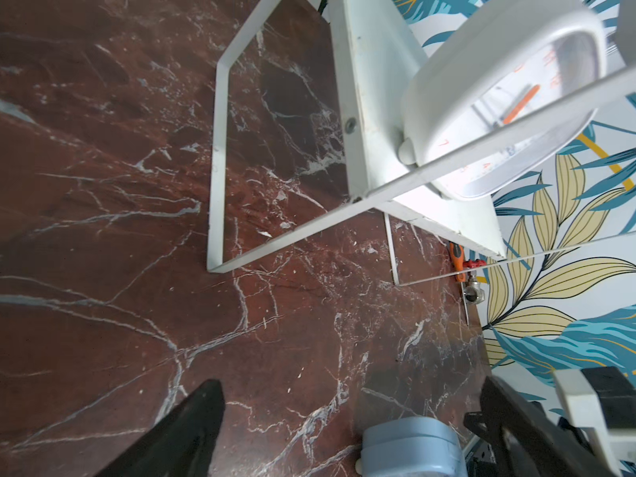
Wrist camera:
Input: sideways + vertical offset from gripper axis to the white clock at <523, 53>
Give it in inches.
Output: Right 2.7 inches, up 4.0 inches.
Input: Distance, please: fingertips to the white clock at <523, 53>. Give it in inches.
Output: 5.4 inches.
